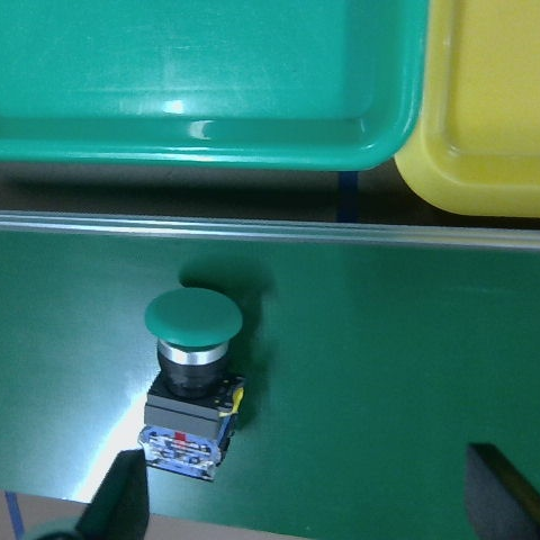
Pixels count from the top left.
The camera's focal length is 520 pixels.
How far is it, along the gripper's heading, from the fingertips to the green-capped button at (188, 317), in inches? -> 2.3
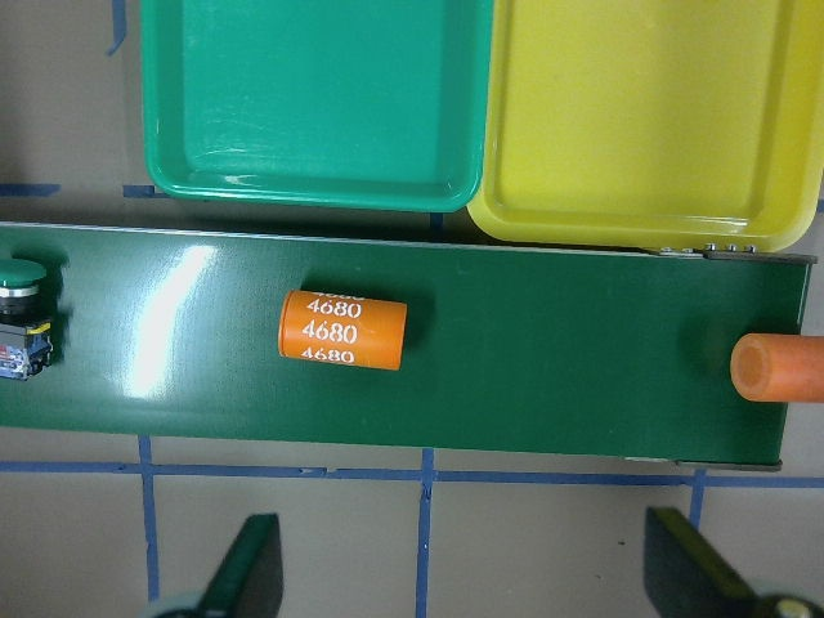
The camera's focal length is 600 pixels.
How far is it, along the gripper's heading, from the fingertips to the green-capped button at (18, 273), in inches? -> 10.0
